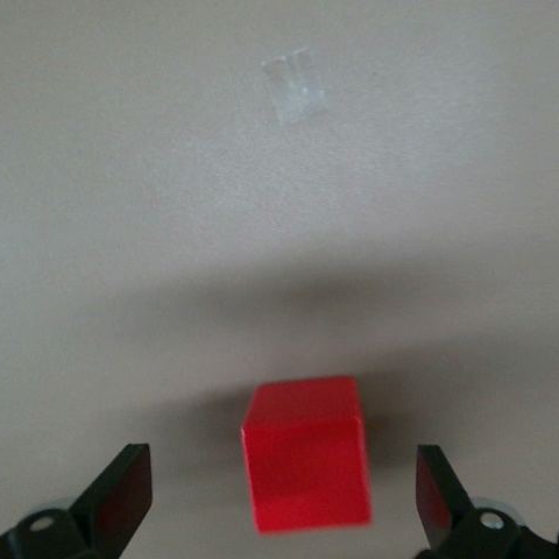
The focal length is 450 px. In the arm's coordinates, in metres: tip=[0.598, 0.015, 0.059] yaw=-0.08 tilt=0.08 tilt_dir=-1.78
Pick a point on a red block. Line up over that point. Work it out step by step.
Red block: at (303, 427)
Spot straight below the gripper: (288, 433)
Offset right in the picture ≈ 0.006 m
Offset up in the picture ≈ 0.001 m
Picture right, in the arm's axes = (cos(yaw), sin(yaw)) = (cos(-0.08), sin(-0.08)) = (0.997, -0.080)
Picture up, in the arm's axes = (-sin(yaw), cos(yaw)) = (0.080, 0.997)
Move = offset right × picture right + offset up × picture up = 0.006 × (0.997, -0.080) + 0.001 × (0.080, 0.997) = (0.006, 0.001) m
Goal = tip + move = (0.598, 0.015) + (0.006, 0.001) = (0.604, 0.016) m
Distance to move = √(0.006² + 0.001²) = 0.006 m
Lined up before moving (within 0.02 m)? 0.006 < 0.02, so yes
